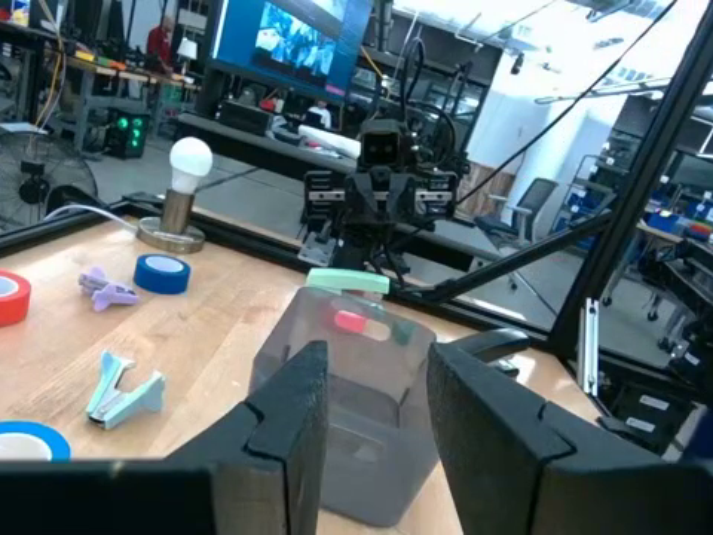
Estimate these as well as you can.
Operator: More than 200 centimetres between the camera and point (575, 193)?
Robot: yes
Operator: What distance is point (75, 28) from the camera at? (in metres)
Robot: Depth: 3.950 metres.
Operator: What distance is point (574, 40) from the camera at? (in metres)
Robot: Depth: 4.625 metres.
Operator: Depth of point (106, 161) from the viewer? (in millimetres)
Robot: Maybe 4348 millimetres.
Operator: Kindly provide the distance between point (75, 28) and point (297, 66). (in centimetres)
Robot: It comes to 383.3 centimetres.
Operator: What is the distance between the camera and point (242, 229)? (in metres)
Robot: Approximately 0.809 metres.
